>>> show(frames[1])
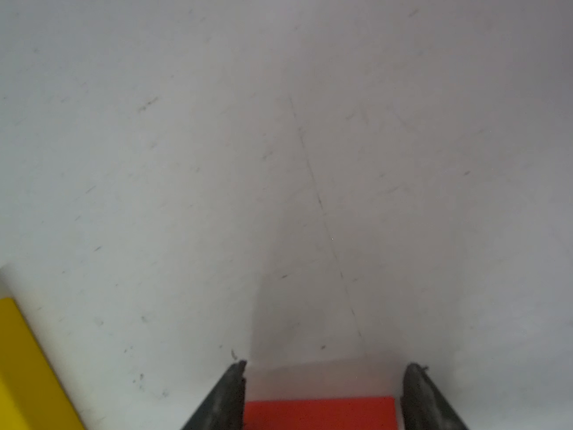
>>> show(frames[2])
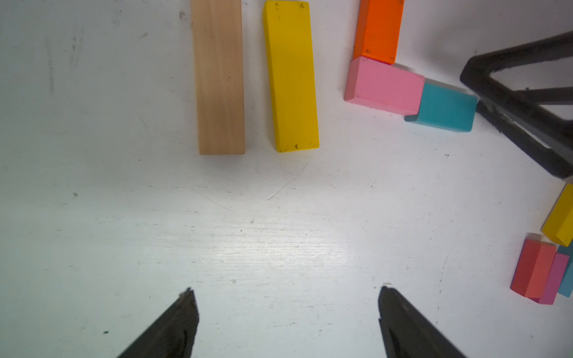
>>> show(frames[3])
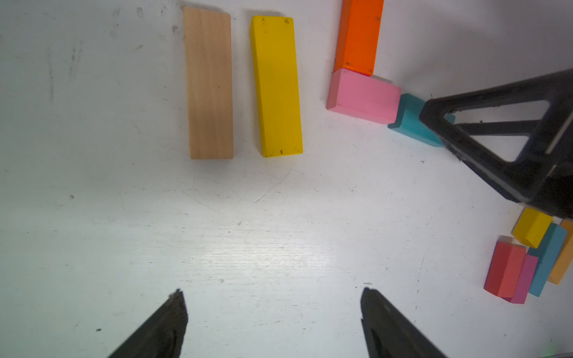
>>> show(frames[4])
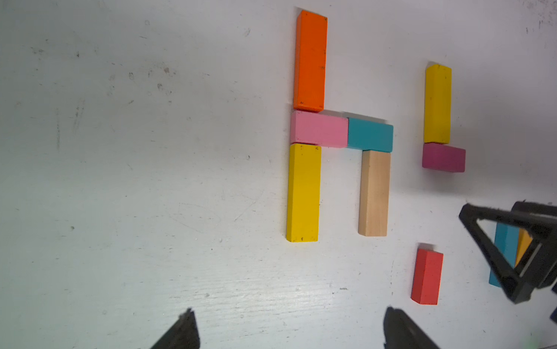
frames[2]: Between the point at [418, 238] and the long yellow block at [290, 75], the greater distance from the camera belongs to the point at [418, 238].
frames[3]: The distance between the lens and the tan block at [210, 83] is 141 mm.
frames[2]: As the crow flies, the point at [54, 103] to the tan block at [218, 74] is 93 mm.
